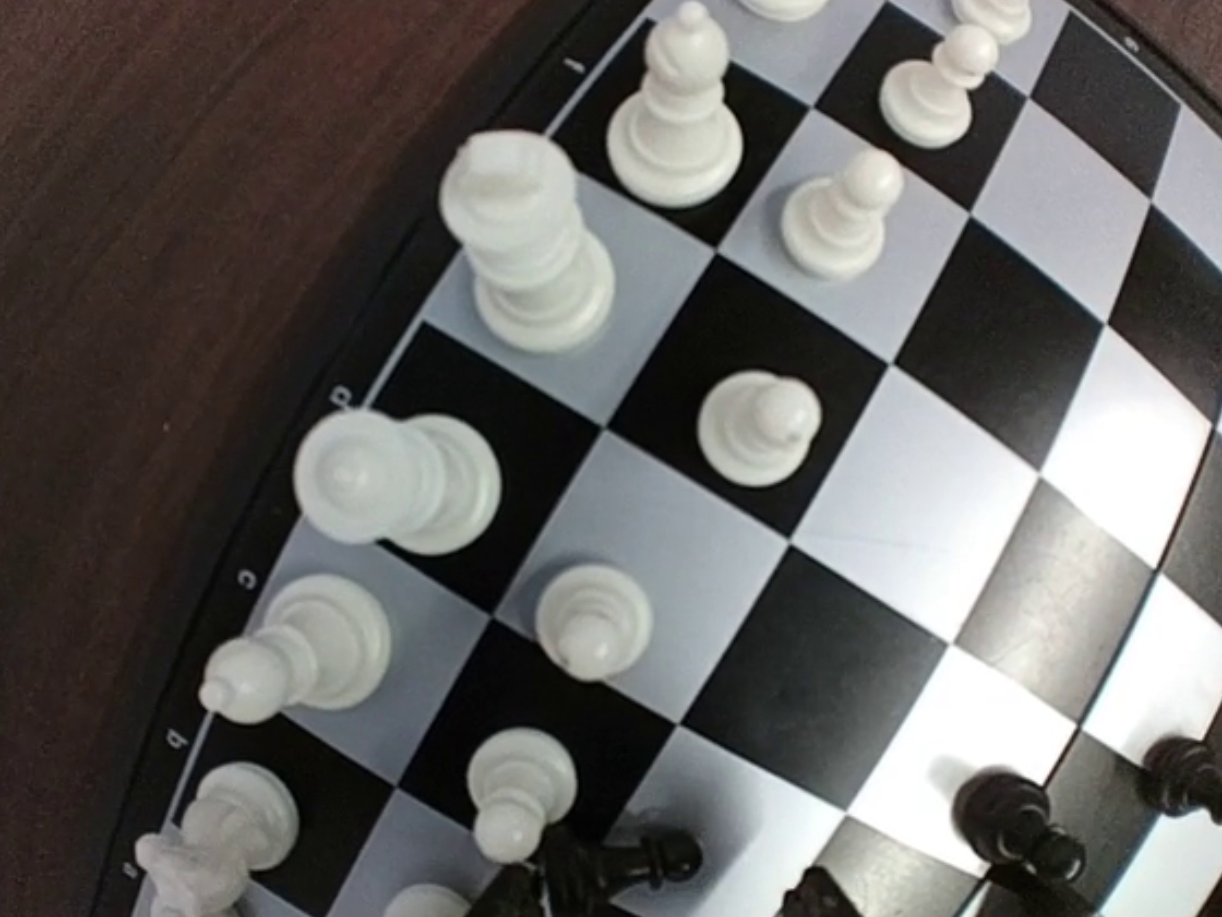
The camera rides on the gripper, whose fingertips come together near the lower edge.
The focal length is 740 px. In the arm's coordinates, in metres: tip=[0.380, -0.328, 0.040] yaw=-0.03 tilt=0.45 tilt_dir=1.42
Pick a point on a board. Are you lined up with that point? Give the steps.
Board: at (1041, 555)
Going straight down, the gripper lands at: (663, 884)
Gap right in the image: about 0.063 m
Gap up in the image: about 0.048 m
Image right, in the arm's axes = (cos(yaw), sin(yaw)) = (cos(-0.03), sin(-0.03)) = (1.000, -0.030)
Image up, in the arm's axes = (-sin(yaw), cos(yaw)) = (0.030, 1.000)
Move = gap right * image right + gap up * image up = 0.063 * (1.000, -0.030) + 0.048 * (0.030, 1.000) = (0.064, 0.046) m
New position = tip + move = (0.380, -0.328) + (0.064, 0.046) = (0.444, -0.282) m
Length of the move = sqrt(0.064^2 + 0.046^2) = 0.079 m
Lined up (within 0.02 m)? 0.079 >= 0.02, so no
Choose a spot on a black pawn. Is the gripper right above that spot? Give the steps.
Black pawn: at (1183, 782)
Going straight down, the gripper lands at: (663, 884)
Gap right in the image: about 0.096 m
Gap up in the image: about 0.005 m
Image right, in the arm's axes = (cos(yaw), sin(yaw)) = (cos(-0.03), sin(-0.03)) = (1.000, -0.030)
Image up, in the arm's axes = (-sin(yaw), cos(yaw)) = (0.030, 1.000)
Move = gap right * image right + gap up * image up = 0.096 * (1.000, -0.030) + 0.005 * (0.030, 1.000) = (0.096, 0.002) m
New position = tip + move = (0.380, -0.328) + (0.096, 0.002) = (0.476, -0.326) m
Length of the move = sqrt(0.096^2 + 0.002^2) = 0.096 m
Lined up (within 0.02 m)? 0.096 >= 0.02, so no
